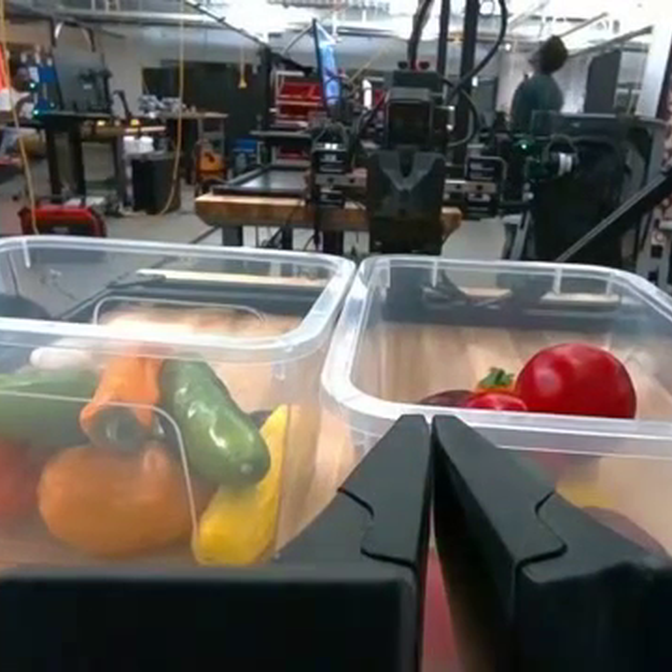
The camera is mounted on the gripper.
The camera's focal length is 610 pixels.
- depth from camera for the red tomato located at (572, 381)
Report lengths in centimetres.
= 32.5
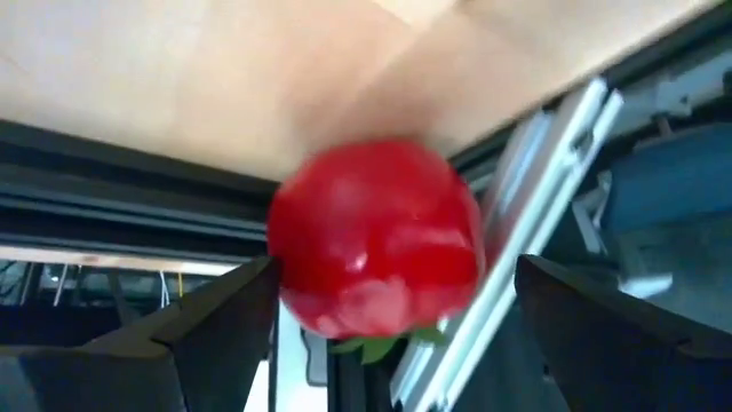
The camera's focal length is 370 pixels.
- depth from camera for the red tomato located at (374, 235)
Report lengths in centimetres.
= 10.0
